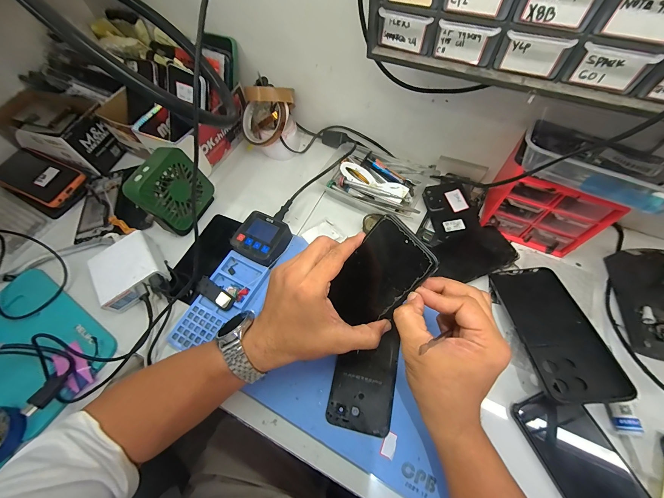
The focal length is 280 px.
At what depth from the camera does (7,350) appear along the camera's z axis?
0.358 m

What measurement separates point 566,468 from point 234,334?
377 millimetres

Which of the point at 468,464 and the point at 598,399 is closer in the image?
the point at 468,464

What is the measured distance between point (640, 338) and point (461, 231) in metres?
0.241

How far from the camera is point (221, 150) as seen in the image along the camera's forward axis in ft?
1.729

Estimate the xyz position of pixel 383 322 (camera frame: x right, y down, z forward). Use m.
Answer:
(0.054, 0.079, 0.300)

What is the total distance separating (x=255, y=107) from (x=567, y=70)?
1.434 feet

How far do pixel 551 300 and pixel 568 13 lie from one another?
0.307 m

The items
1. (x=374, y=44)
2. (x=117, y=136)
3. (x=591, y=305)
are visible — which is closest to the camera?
(x=374, y=44)

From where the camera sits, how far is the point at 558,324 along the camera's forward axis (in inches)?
13.50

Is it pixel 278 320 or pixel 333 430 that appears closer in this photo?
pixel 278 320

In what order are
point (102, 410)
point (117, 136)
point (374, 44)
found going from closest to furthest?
point (374, 44) → point (102, 410) → point (117, 136)

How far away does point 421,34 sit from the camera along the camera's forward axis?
25.8 centimetres

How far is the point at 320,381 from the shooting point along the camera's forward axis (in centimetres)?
35.3

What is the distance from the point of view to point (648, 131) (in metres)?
0.333

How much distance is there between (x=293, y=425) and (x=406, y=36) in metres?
0.428

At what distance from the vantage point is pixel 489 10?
0.223 meters

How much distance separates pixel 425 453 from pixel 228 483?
0.316m

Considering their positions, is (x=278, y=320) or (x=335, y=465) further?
(x=335, y=465)

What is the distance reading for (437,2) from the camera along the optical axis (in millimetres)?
235

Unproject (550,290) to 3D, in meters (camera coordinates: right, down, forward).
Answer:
(0.290, 0.055, 0.374)

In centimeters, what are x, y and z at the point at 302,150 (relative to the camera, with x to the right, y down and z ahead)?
(-5.8, -19.1, 54.8)

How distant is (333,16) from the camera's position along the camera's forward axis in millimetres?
412
